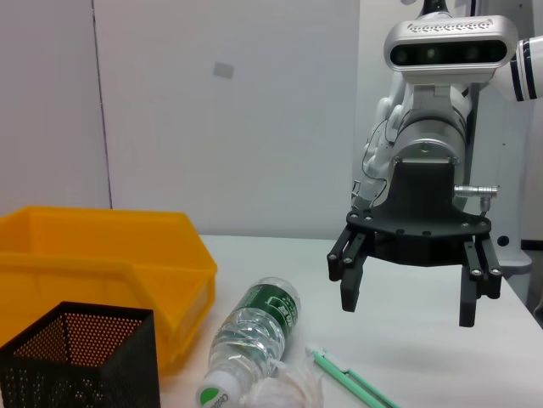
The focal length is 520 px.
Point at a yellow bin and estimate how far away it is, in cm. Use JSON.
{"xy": [172, 258], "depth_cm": 55.2}
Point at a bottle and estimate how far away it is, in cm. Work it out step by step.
Pixel: (251, 337)
Edges: (218, 331), (274, 359)
Apparent span = sqrt((274 - 218)^2 + (359 - 331)^2) = 63 px
True span: about 5.5 cm
Distance from the camera = focal length * true span / apparent span = 520 * 5.5 / 63 = 45.4 cm
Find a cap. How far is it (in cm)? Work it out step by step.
Pixel: (219, 391)
Edges: (198, 389), (240, 389)
Apparent span = 240 - 198 = 42 px
True span: about 3.2 cm
Distance from the camera = focal length * true span / apparent span = 520 * 3.2 / 42 = 39.6 cm
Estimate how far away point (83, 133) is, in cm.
76.9
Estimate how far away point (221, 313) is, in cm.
58.4
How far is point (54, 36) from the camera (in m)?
0.69
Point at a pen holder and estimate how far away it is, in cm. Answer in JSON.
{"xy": [86, 356], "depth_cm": 38.1}
